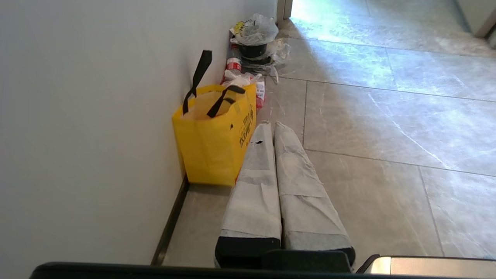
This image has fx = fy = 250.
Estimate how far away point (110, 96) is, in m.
0.42
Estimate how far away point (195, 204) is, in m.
0.81
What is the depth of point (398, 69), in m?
1.25
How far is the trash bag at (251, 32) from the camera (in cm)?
116.3
